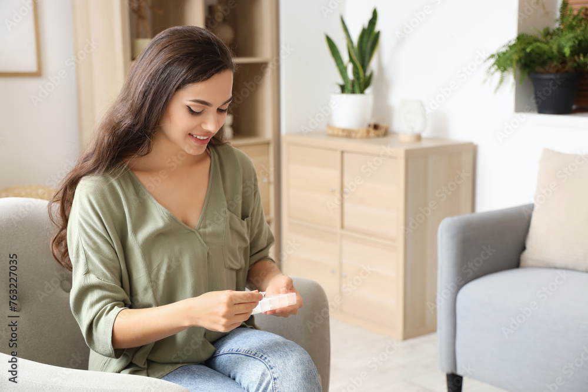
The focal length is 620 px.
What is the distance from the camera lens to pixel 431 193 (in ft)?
9.29

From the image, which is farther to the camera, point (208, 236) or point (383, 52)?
point (383, 52)

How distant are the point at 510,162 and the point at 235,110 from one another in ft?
4.91

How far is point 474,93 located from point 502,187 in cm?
47

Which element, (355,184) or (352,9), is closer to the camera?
(355,184)

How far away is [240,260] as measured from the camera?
1454mm

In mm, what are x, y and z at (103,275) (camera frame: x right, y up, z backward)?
(-378, -157, -1223)

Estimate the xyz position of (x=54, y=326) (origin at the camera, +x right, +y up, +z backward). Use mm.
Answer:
(-546, -298, -1411)

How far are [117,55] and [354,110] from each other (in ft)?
3.84

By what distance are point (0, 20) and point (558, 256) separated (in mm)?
2465

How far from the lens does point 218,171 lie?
1.46 m

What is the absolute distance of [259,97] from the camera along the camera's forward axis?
11.0 ft

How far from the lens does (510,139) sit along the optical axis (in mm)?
2824

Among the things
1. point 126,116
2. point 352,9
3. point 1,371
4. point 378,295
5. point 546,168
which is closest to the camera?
point 1,371

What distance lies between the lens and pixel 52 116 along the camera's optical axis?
2881 millimetres

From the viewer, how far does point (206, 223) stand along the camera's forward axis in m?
1.37

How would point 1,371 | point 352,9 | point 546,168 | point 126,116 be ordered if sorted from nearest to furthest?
point 1,371, point 126,116, point 546,168, point 352,9

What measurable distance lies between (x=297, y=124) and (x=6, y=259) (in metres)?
2.21

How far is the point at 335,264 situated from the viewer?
123 inches

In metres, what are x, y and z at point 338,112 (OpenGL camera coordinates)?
(0.23, 0.43, -3.18)

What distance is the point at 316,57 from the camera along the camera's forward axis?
3.43 metres

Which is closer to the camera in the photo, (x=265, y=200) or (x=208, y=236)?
(x=208, y=236)

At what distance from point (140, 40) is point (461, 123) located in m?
1.58
